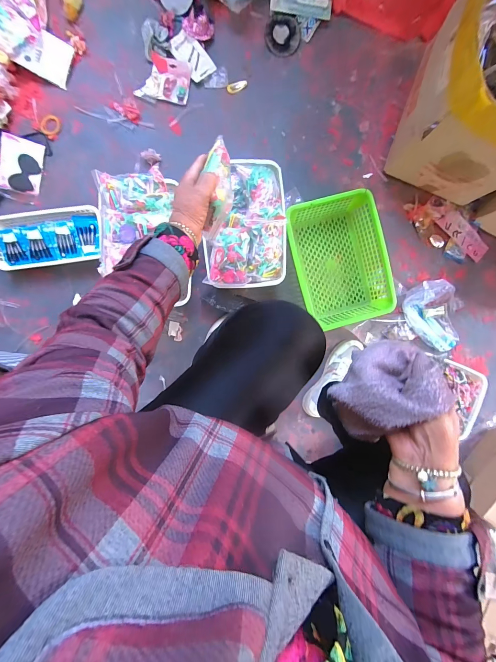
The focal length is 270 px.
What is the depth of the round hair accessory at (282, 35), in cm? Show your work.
Opposite edges: (282, 14), (282, 57)
Actual span ≈ 11.4 cm
Span in pixels = 57 - 14 = 43 px
Distance from the camera = focal length * actual span / span in pixels = 270 * 11.4 / 43 = 71.6 cm
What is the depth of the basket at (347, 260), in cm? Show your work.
Opposite edges: (325, 197), (357, 324)
Actual span ≈ 35.6 cm
Span in pixels = sqrt((357 - 325)^2 + (324 - 197)^2) = 131 px
Distance from the camera = focal length * actual span / span in pixels = 270 * 35.6 / 131 = 73.4 cm
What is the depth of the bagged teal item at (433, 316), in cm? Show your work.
Opposite edges: (439, 279), (439, 353)
Actual span ≈ 21.4 cm
Span in pixels = 353 - 279 = 74 px
Distance from the camera = focal length * actual span / span in pixels = 270 * 21.4 / 74 = 78.1 cm
